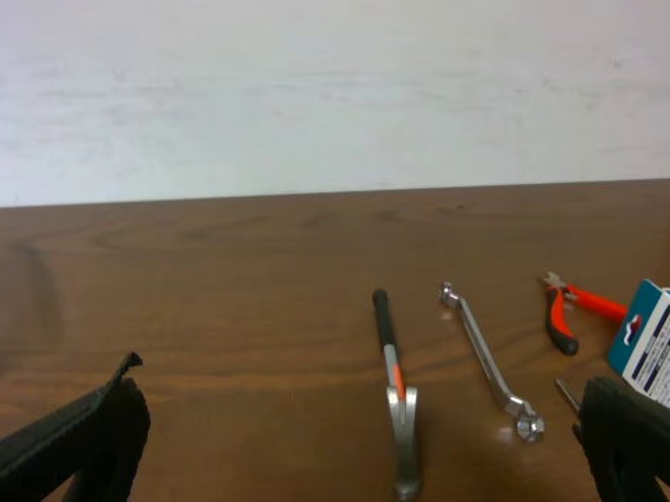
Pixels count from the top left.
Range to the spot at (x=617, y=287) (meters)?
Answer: Roughly 0.411 meters.
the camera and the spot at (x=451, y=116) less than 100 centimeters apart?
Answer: Yep.
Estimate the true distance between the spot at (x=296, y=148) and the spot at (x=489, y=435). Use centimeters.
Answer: Roughly 41.8 centimeters.
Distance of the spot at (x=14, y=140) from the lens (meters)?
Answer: Roughly 0.563 meters.
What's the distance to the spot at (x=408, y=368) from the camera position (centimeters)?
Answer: Roughly 33.8 centimeters.
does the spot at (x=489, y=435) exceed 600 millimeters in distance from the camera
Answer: Nope.
